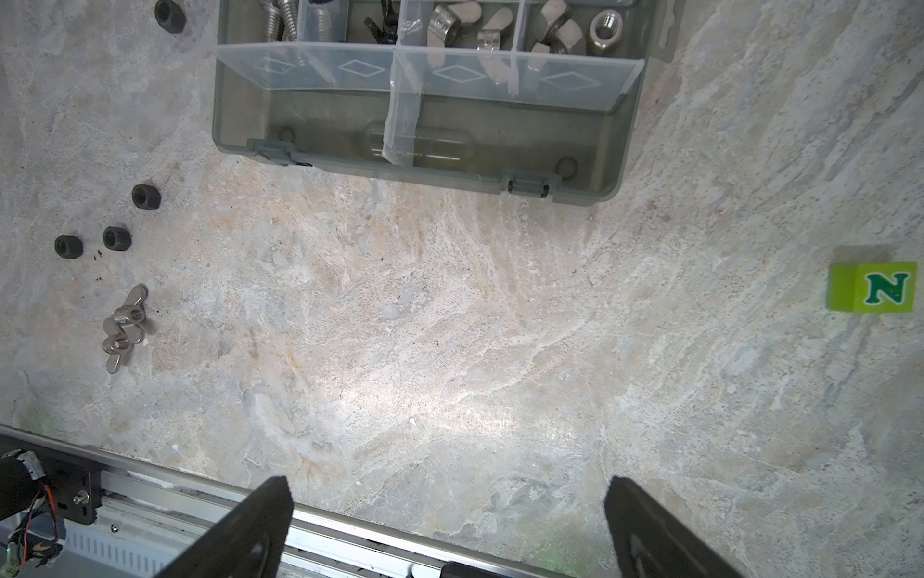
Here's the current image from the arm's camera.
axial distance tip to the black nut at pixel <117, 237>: 0.268 m
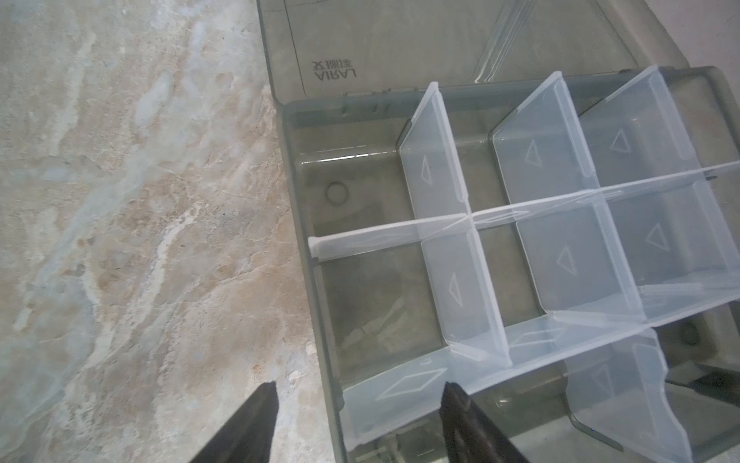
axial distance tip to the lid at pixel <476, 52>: 0.176 m
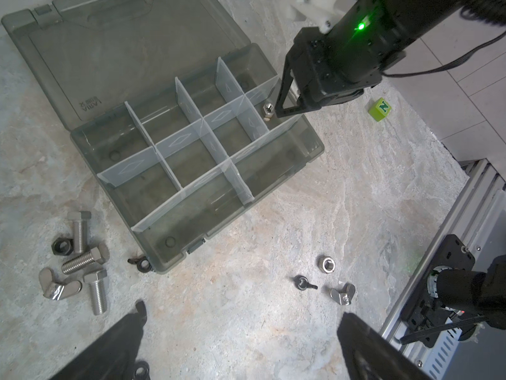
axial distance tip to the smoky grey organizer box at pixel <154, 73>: 0.333 m
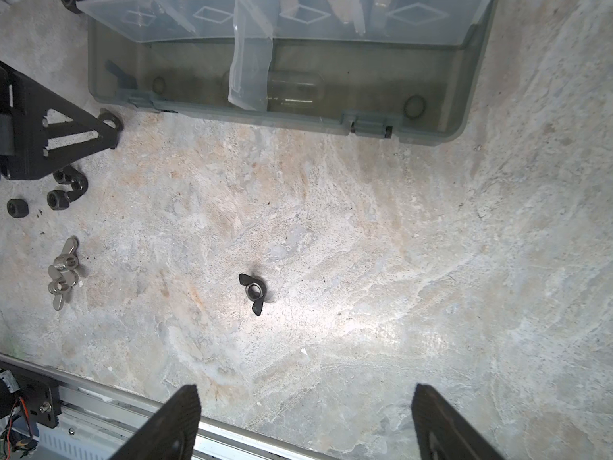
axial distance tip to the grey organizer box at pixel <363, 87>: 0.176 m
